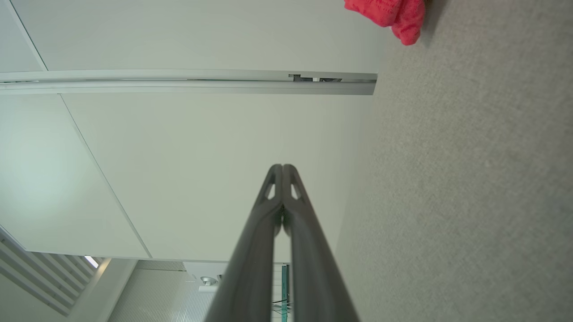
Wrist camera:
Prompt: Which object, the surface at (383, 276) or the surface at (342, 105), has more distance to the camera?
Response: the surface at (342, 105)

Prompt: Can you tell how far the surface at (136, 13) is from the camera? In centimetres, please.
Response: 56 centimetres

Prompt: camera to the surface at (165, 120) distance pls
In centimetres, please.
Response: 74 centimetres

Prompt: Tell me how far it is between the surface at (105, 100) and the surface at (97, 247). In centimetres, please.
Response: 93 centimetres

